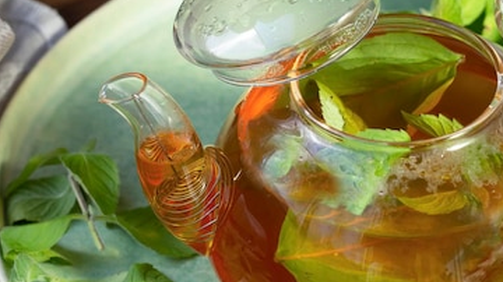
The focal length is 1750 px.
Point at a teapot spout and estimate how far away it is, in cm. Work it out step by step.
Pixel: (172, 161)
Edge pixels: (125, 74), (211, 247)
Size in the image = sqrt((211 - 125)^2 + (247 - 74)^2) = 193 px
Real size: about 6.3 cm
Distance = focal length * real size / size in the image = 1750 * 6.3 / 193 = 57.1 cm
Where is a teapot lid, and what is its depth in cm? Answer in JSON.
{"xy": [282, 6], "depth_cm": 53.0}
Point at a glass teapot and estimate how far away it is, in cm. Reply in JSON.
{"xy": [384, 180], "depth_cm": 53.7}
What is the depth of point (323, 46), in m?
0.532
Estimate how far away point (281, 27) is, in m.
0.523
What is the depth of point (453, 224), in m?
0.536
